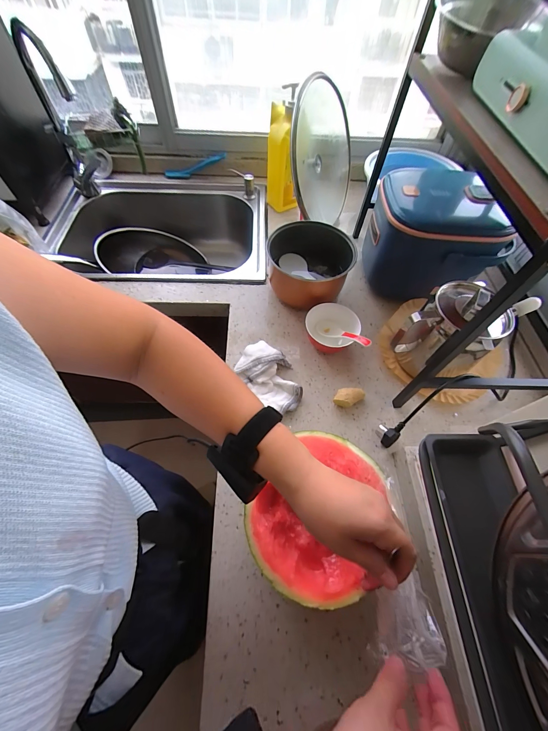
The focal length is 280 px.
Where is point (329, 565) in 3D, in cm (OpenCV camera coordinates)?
(7.2, 25.8, 36.7)

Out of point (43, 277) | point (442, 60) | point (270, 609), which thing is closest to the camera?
point (43, 277)

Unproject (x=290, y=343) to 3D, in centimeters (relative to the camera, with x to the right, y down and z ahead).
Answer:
(3.6, -4.8, 63.2)

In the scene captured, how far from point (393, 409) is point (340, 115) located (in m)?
0.796

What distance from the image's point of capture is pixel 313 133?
0.792 m

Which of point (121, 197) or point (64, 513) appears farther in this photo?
point (121, 197)

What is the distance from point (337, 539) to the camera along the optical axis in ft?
0.780

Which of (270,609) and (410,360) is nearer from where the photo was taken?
(270,609)

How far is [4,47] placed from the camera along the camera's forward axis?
65.5 cm

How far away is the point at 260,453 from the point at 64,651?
16.8 cm

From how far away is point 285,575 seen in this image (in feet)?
1.105

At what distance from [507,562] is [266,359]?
0.423 metres

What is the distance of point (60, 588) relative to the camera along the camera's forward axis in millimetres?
161

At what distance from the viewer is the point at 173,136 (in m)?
0.856

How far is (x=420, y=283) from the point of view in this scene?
626 millimetres

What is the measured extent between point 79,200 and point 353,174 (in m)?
0.875

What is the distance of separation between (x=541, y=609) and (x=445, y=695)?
0.396ft

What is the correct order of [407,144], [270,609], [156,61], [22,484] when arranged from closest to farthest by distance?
[22,484] < [270,609] < [156,61] < [407,144]

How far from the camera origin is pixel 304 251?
69.9 centimetres

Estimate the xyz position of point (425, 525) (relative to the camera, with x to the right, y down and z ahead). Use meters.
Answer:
(0.224, 0.236, 0.420)

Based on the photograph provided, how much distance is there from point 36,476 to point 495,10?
0.807 meters

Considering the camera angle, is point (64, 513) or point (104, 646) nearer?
point (64, 513)

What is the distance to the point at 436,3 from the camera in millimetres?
442
